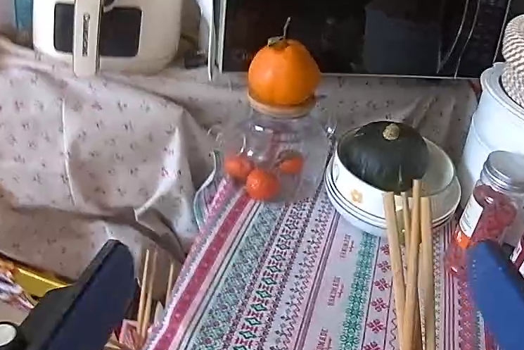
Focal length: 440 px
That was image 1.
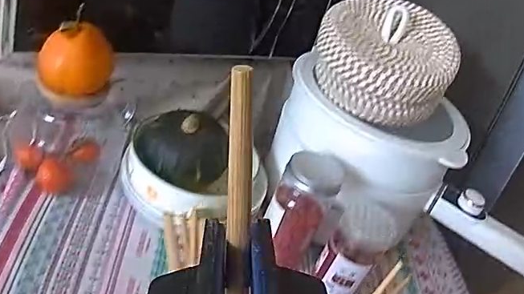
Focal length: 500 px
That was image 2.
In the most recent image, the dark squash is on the left.
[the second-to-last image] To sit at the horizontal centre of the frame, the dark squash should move left.
